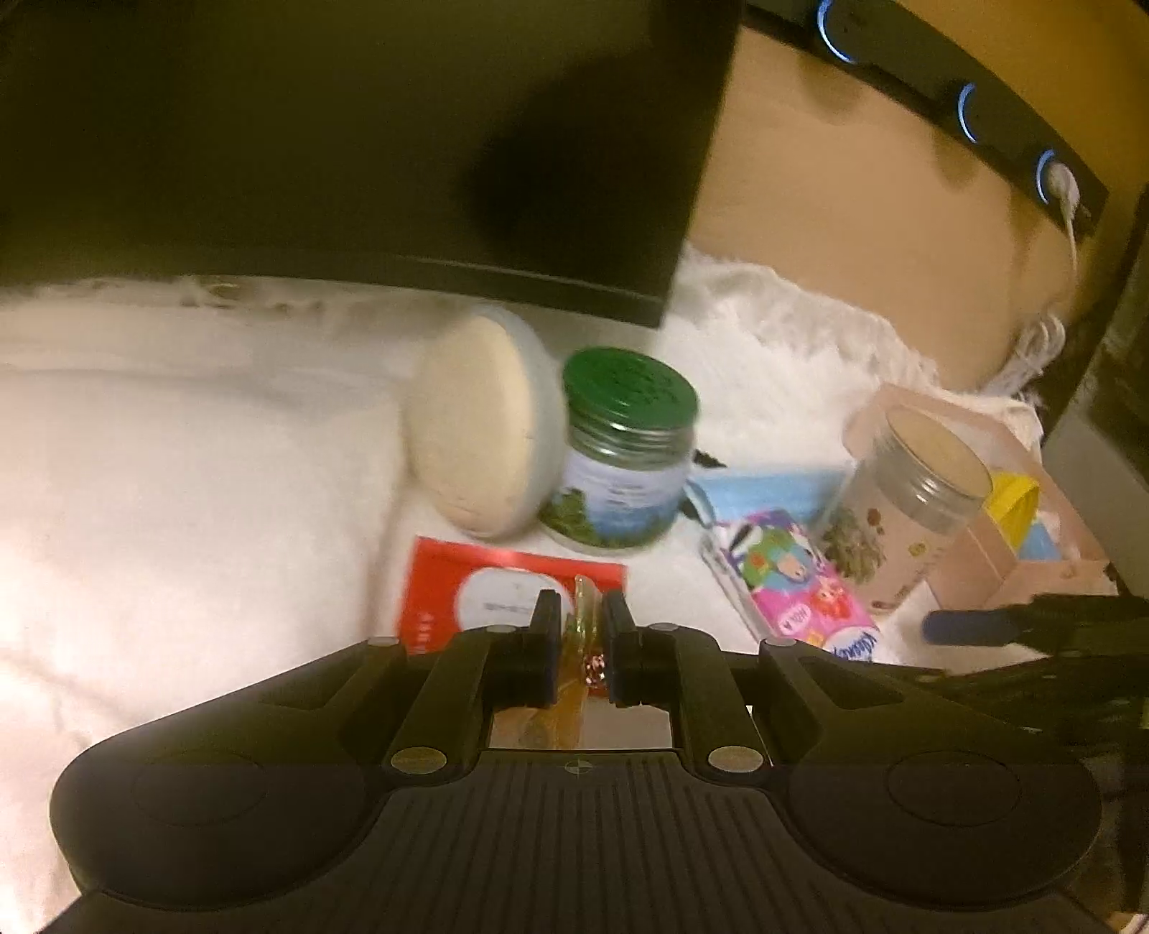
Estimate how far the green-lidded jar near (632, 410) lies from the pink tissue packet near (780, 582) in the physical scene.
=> Roughly 10.5 cm.
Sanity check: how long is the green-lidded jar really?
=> Roughly 9.6 cm.
